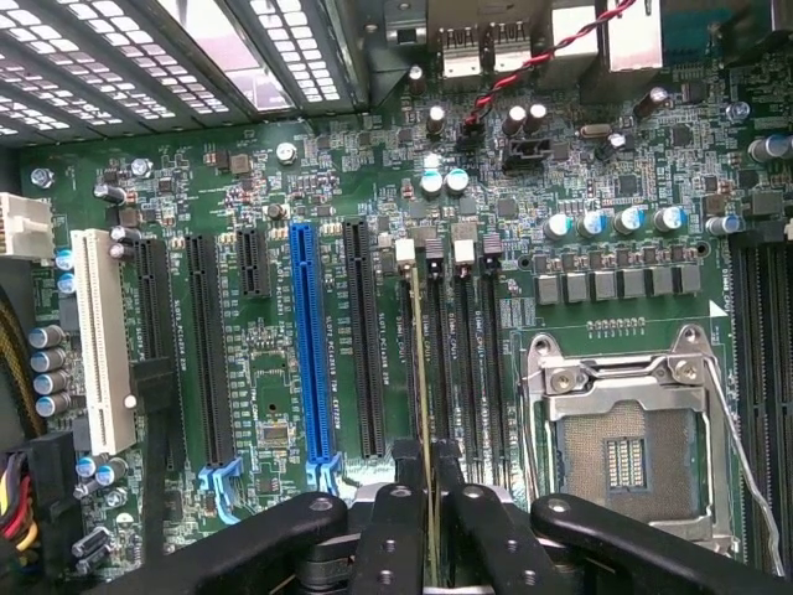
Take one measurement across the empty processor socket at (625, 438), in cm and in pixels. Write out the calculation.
Physical size ≈ 7.2 cm
Edge pixels: (533, 443), (724, 433)
Apparent size = sqrt((724 - 533)^2 + (443 - 433)^2) = 191 px
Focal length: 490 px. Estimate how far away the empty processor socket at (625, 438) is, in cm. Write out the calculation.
Depth = focal length * physical size / apparent size = 490 * 7.2 / 191 = 18.5 cm
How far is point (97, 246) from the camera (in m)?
0.182
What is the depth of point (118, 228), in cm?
18.5
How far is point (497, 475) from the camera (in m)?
0.188
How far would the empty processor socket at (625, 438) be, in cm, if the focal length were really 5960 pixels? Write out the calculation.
Depth = focal length * physical size / apparent size = 5960 * 7.2 / 191 = 224.7 cm
